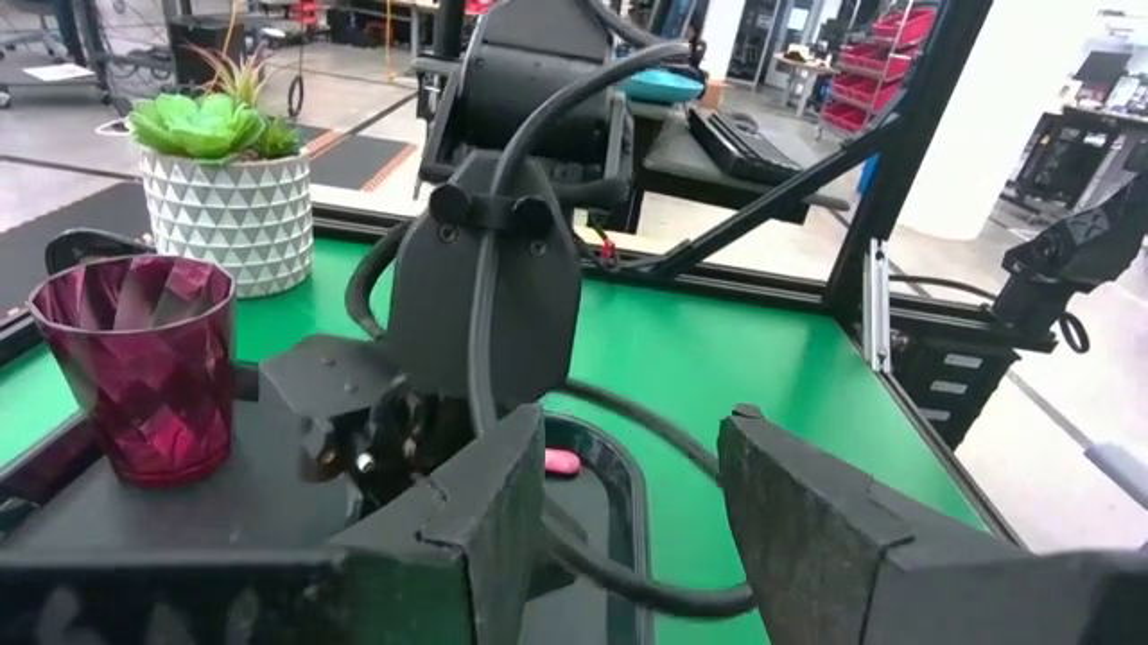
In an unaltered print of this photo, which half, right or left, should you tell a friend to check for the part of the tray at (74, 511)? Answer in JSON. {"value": "left"}
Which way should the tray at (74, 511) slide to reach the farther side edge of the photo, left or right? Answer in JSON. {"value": "right"}
